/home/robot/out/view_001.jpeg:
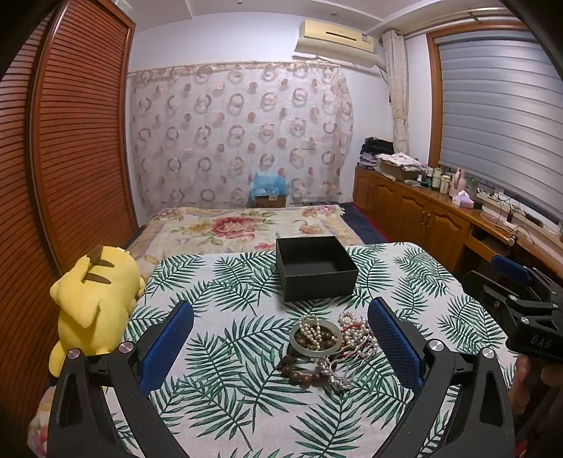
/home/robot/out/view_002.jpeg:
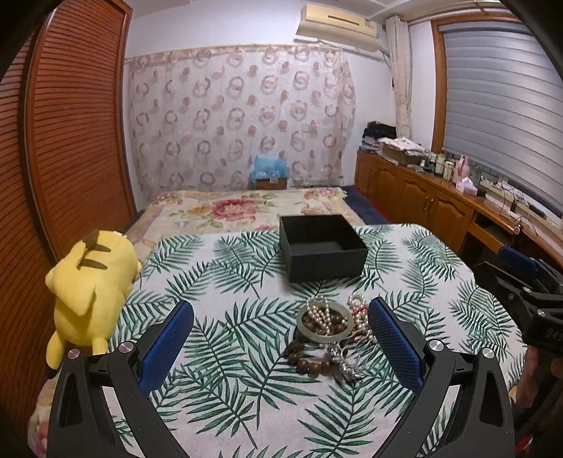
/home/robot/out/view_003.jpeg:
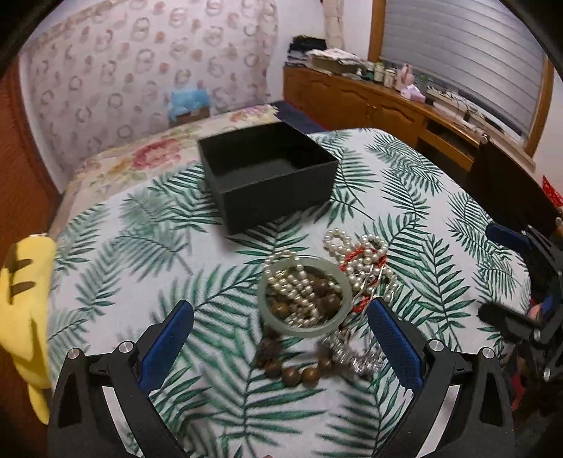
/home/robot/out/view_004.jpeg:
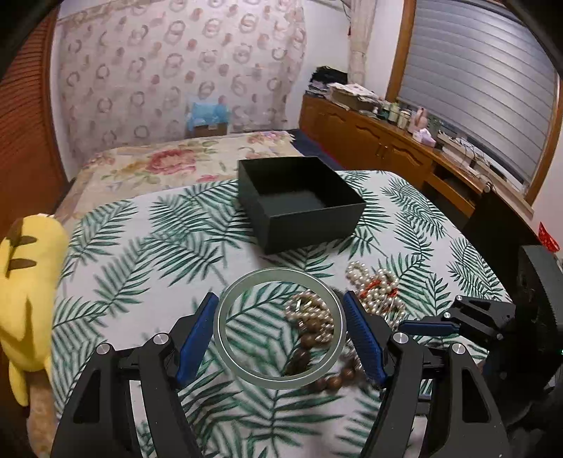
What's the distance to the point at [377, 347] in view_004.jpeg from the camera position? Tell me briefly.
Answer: Estimated at 7.1 centimeters.
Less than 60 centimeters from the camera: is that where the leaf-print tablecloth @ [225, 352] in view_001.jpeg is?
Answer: Yes
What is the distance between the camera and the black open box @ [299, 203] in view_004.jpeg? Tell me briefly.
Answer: Looks like 32.6 centimeters.
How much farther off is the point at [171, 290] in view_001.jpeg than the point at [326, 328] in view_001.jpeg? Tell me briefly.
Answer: The point at [171, 290] in view_001.jpeg is 8.5 centimeters farther back.
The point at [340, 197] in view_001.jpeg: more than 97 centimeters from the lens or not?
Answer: Yes
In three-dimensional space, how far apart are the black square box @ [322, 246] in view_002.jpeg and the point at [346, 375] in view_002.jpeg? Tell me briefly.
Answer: About 26.7 centimeters apart.
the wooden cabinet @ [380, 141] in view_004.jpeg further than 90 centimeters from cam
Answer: Yes
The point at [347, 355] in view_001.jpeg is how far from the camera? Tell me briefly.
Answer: That's 25.7 centimeters.
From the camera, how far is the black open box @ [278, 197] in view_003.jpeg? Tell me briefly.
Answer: It's about 21.1 centimeters away.
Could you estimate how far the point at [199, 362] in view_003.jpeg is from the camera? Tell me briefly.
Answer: The camera is 14.1 centimeters from the point at [199, 362] in view_003.jpeg.
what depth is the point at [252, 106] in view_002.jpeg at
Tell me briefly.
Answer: I'd estimate 179.7 centimeters.
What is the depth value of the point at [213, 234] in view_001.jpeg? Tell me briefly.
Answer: Approximately 121.1 centimeters.
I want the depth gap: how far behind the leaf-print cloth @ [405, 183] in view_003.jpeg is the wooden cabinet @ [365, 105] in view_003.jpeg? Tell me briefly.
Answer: Something like 93.5 centimeters.
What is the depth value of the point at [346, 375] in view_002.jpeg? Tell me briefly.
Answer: Roughly 20.7 centimeters from the viewpoint.
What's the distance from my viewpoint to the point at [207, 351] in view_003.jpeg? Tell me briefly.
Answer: I'd say 14.8 centimeters.
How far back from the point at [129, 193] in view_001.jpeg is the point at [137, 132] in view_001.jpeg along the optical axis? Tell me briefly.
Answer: It's 55.4 centimeters farther away.
